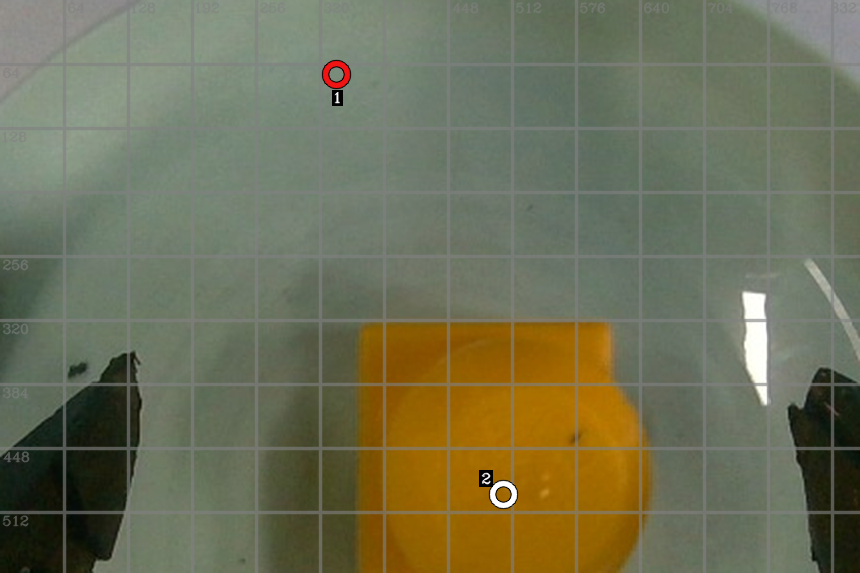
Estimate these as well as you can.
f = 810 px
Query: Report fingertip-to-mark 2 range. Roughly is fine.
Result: About 1 inch.
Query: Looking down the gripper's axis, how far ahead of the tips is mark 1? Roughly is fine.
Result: 2 inches from the fingertips.
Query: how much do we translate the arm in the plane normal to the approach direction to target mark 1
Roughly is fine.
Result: Approximately 1 inch to the left and 1 inch up.
